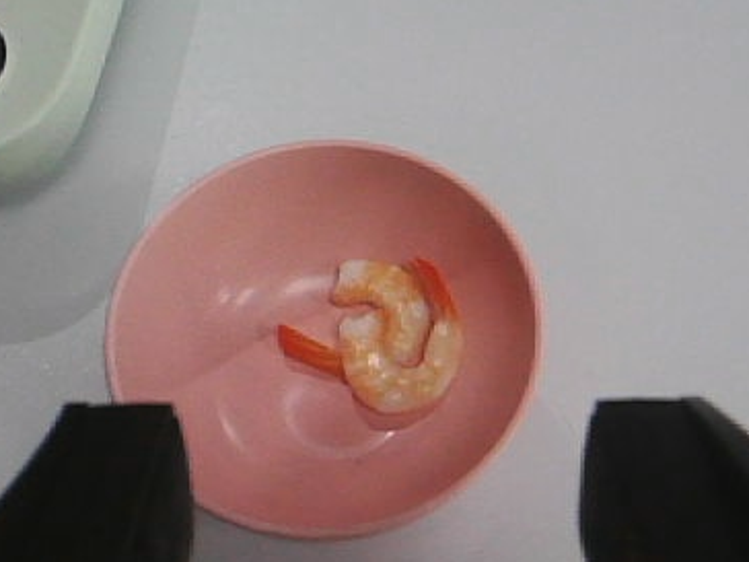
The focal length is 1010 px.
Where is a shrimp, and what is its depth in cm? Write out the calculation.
Location: (394, 385)
Opposite edges: (362, 312), (411, 410)
Span in pixels = √((411 - 362)² + (410 - 312)²) = 110 px
Physical span ≈ 3.8 cm
Distance from the camera = focal length × physical span / span in pixels = 1010 × 3.8 / 110 = 34.9 cm
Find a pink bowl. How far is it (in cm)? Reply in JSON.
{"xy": [241, 256], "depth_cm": 35.7}
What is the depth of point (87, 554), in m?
0.086
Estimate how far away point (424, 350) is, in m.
0.351
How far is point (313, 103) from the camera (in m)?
0.433
